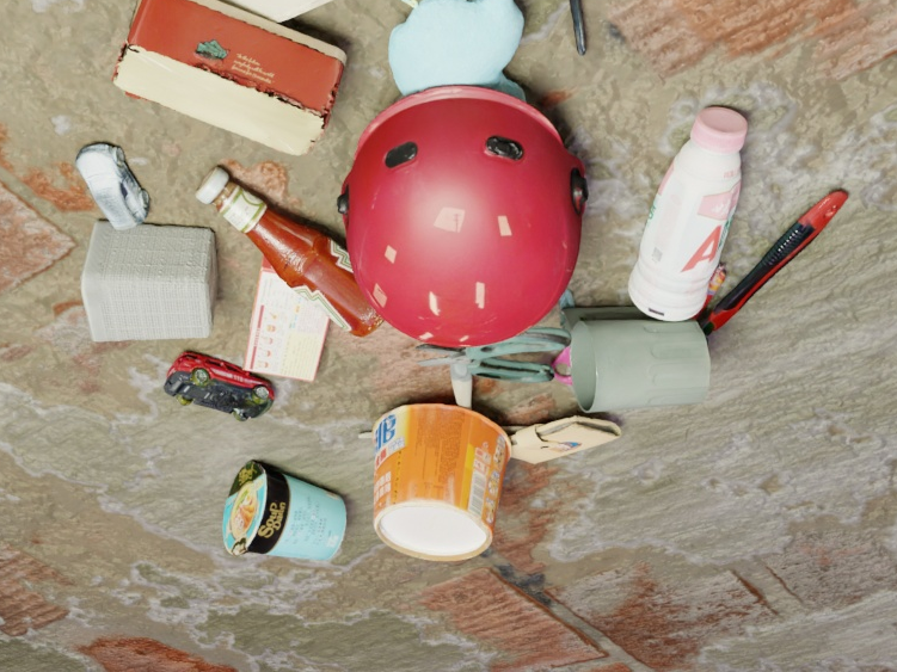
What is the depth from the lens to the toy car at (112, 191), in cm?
99.2
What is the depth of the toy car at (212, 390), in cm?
116.7
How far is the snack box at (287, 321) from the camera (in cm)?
109.8
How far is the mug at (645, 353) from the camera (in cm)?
100.7
